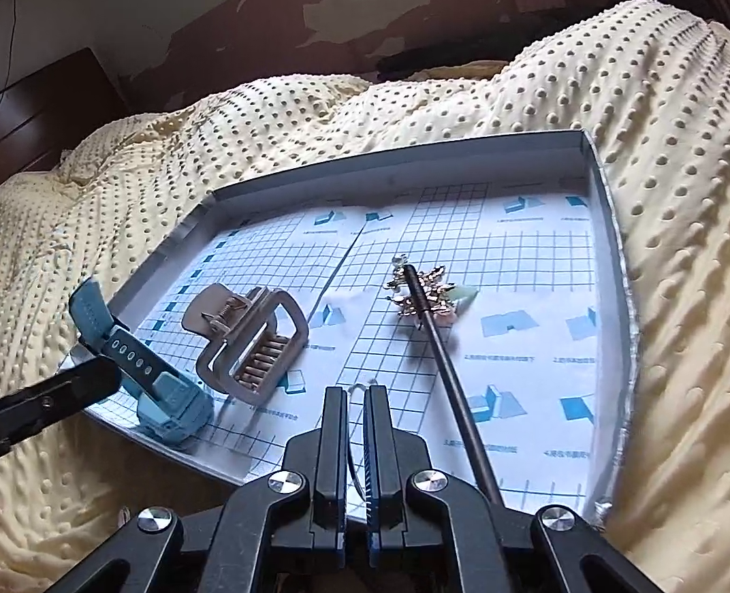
The range from the camera to the grey tray at column 398, row 158 is 301 millimeters.
The distance between the lens and the surface at column 606, row 412 is 128 millimeters.
The surface at column 552, row 530 appears at a camera distance of 63 millimeters.
Comparing how far the surface at column 534, row 392 and the blue watch at column 170, row 403 are from the camera, the nearer is the surface at column 534, row 392.
Out of the surface at column 381, row 225 and the surface at column 694, row 156, closest to the camera is the surface at column 694, row 156.
